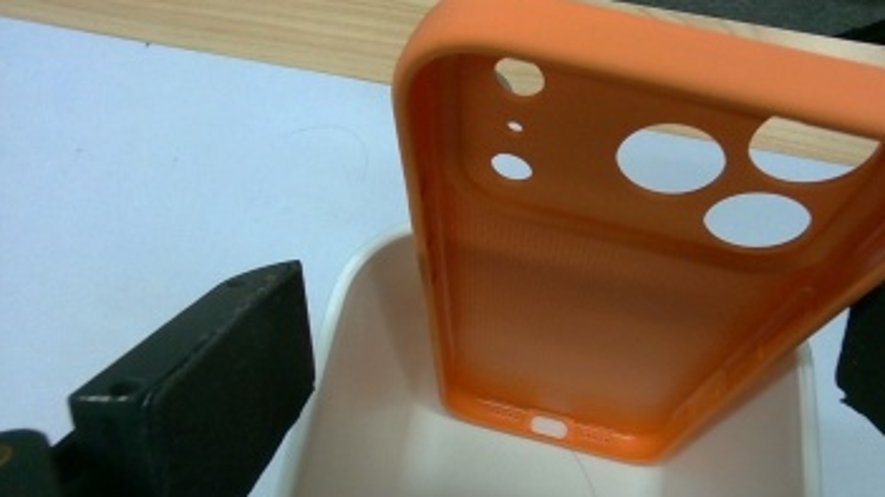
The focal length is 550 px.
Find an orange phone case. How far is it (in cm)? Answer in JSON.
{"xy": [611, 319], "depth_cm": 12.5}
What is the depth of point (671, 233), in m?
0.084
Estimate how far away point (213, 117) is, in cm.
24.0
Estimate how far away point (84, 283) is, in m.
0.208
